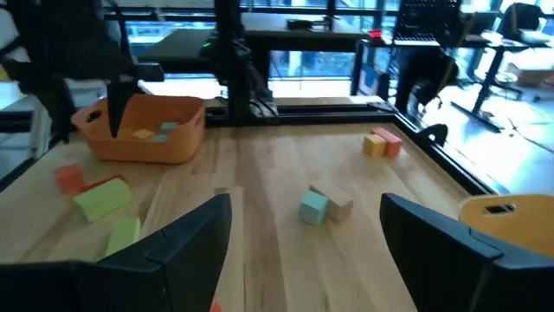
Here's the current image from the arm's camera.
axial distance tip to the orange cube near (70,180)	277 millimeters
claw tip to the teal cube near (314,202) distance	272 millimeters
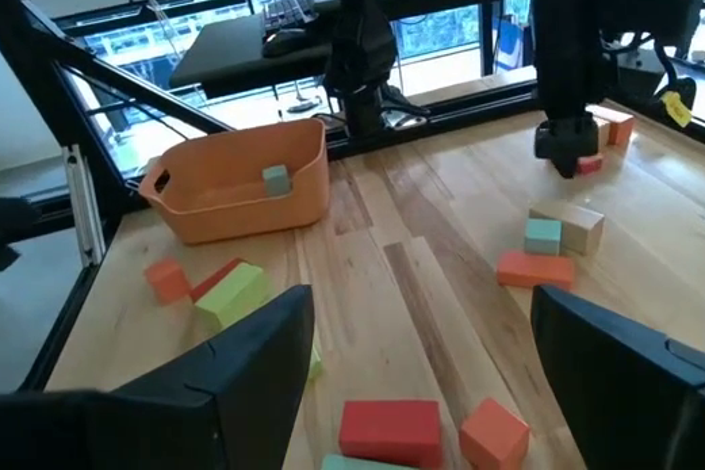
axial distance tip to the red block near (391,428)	109 millimeters
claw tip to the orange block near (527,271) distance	290 millimeters
